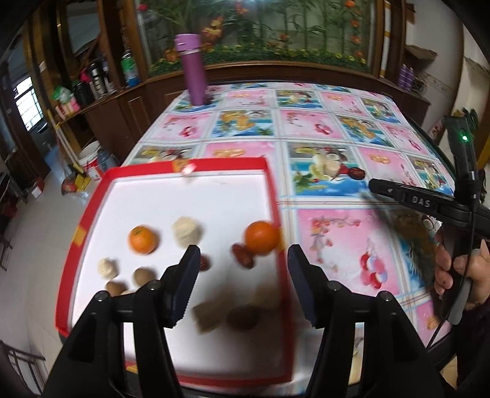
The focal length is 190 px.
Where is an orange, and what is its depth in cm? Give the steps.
Position in the image: (262, 237)
Edges: (244, 238), (280, 238)
Size in the image = 280 - 244 = 36 px
Physical size ≈ 3.4 cm
Distance = focal length · physical size / size in the image = 190 · 3.4 / 36 = 17.9 cm
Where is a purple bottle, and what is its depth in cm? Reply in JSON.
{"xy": [187, 44], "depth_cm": 33.4}
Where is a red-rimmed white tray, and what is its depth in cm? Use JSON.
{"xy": [227, 194], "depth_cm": 24.5}
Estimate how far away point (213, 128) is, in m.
0.37
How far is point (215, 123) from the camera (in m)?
0.39
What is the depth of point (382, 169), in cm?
26.5
